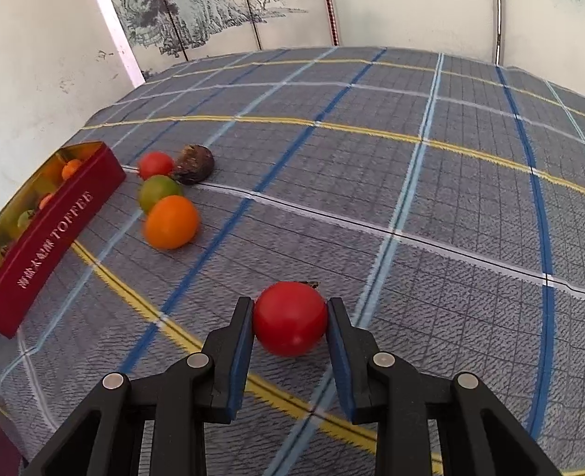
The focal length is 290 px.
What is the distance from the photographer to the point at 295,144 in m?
0.24

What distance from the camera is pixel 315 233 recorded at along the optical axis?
0.574 ft

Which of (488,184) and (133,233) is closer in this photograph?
(488,184)

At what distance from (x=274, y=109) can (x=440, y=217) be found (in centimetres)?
22.8

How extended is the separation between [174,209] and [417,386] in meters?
0.17

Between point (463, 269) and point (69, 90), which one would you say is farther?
point (69, 90)

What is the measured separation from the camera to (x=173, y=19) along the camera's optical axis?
3.518ft

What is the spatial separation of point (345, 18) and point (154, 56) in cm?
128.0

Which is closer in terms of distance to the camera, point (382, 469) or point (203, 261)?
point (382, 469)

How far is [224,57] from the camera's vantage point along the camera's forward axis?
0.59 m

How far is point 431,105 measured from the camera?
0.26 m

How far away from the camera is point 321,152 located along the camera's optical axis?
0.23m

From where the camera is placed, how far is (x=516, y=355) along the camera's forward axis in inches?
3.92

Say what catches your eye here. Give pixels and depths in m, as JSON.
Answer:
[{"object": "red round fruit", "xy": [290, 325], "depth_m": 0.097}, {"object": "checked cloth", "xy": [430, 196], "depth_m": 0.177}]

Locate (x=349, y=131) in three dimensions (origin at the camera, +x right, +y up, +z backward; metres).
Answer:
(0.052, 0.097, -0.244)

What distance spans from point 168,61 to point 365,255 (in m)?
1.74

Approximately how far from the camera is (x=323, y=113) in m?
0.28

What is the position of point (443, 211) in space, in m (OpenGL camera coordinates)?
(0.098, 0.017, -0.167)
